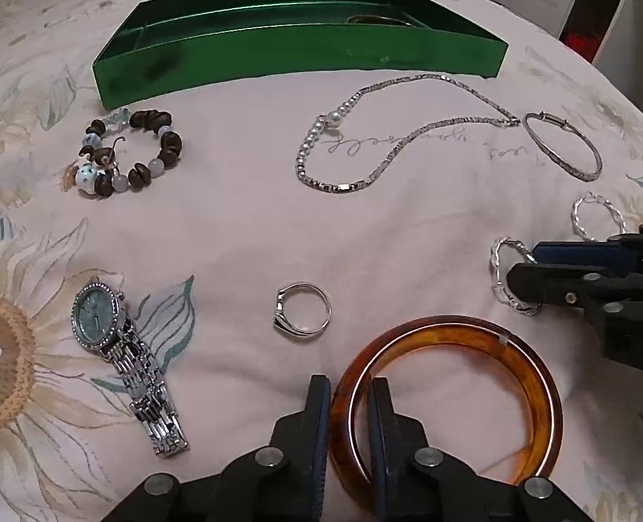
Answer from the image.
Check if the spot at [392, 297] is closer to camera than the spot at [638, 153]. (Y/N) -> Y
distance from camera to the spot at [561, 205]? Measure in centimeters. No need to be exact. -> 16cm
the spot at [309, 503] or the spot at [382, 222] nearer to camera -> The spot at [309, 503]
Can you tell how far the spot at [345, 136] is from the camera? Measure in centimeters. No need to be exact. -> 17cm
Is the camera more than 20cm away from the spot at [607, 322]? (Y/N) -> N
I need the actual distance from the spot at [382, 222] to the spot at [309, 503], not the on-screen one. Measure in centimeters. No need to be exact. -> 10cm
